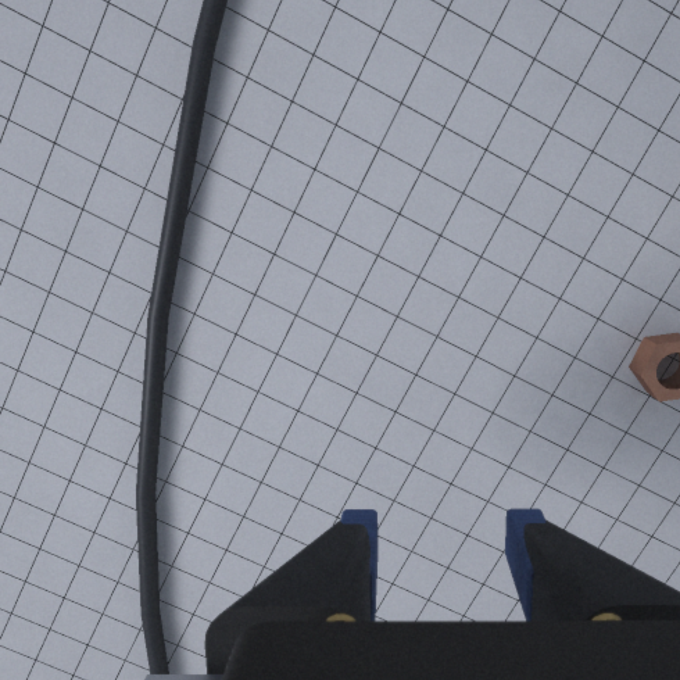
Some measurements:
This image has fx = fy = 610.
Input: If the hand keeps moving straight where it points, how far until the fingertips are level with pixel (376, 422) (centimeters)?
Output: 4.5 cm
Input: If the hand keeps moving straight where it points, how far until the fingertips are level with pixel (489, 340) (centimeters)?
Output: 4.5 cm
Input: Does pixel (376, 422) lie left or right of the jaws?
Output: left
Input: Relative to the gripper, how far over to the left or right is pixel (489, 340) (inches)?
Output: 0.6 in right
